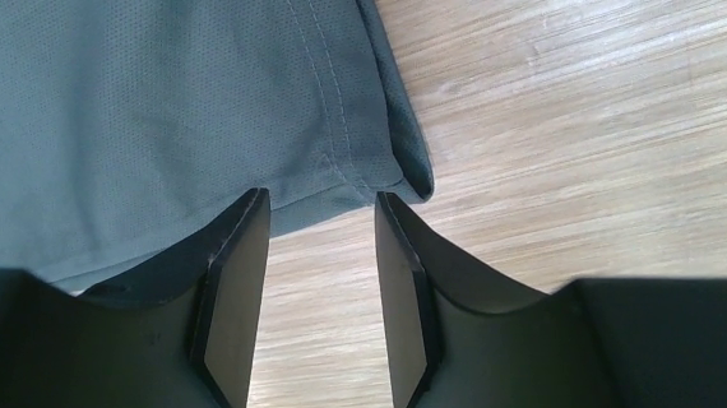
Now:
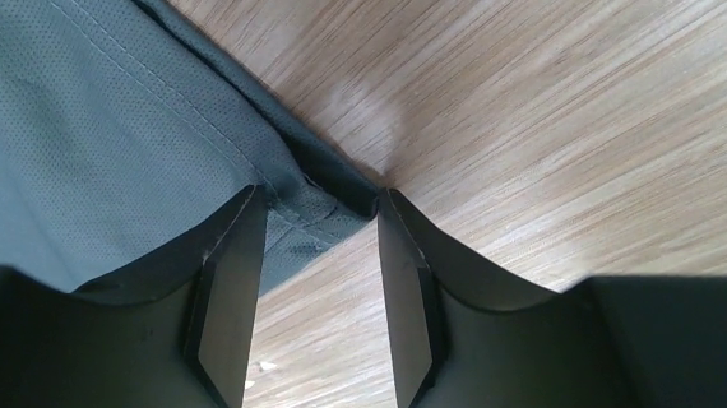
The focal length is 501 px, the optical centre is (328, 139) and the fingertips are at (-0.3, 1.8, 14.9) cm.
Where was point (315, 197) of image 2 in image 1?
[386, 164]
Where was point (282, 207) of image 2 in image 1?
[349, 165]
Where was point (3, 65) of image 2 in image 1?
out of view
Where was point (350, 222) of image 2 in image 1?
[407, 195]
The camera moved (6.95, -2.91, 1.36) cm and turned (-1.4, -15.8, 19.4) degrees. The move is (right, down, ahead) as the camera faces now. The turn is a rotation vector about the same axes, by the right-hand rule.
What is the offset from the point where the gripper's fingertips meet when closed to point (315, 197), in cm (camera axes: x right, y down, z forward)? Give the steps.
In image 1: (386, 164)
Lens distortion: small
Corrected for the turn = (386, 164) rotated by (1.4, 15.8, -19.4) degrees = (535, 107)
Parallax in x = 535 - 315 = 220 px
Pixels from centre = 535 - 328 = 207 px
Depth = (focal length * move right - pixels from centre * move ahead) / parallax = (501 * 6.95 - 207 * 1.36) / 220 = (3481.95 - 281.52) / 220 = 3200.43 / 220 = 14.5 cm
Right of the camera = (x - centre x) * depth / focal length = (315 - 328) * 14.5 / 501 = -0.4 cm
Down from the camera = (y - centre y) * depth / focal length = (197 - 139) * 14.5 / 501 = 1.7 cm
Offset = (right, down, depth) - fingertips = (-0.4, 1.7, 14.5) - (-0.3, 1.8, 14.9) = (-0.1, -0.1, -0.4) cm
Between the fingers? yes
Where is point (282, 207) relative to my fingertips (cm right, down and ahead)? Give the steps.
In image 1: (349, 165)
Lens distortion: small
Corrected for the turn = (349, 165) rotated by (1.4, 15.8, -19.4) degrees = (496, 121)
Parallax in x = 496 - 282 = 214 px
Pixels from centre = 496 - 328 = 168 px
Depth = (focal length * move right - pixels from centre * move ahead) / parallax = (501 * 6.95 - 168 * 1.36) / 214 = (3481.95 - 228.48) / 214 = 3253.47 / 214 = 15.2 cm
Right of the camera = (x - centre x) * depth / focal length = (282 - 328) * 15.2 / 501 = -1.4 cm
Down from the camera = (y - centre y) * depth / focal length = (207 - 139) * 15.2 / 501 = 2.1 cm
Offset = (right, down, depth) - fingertips = (-1.4, 2.1, 15.2) - (-0.3, 1.8, 14.9) = (-1.1, 0.3, 0.3) cm
Between the fingers? yes
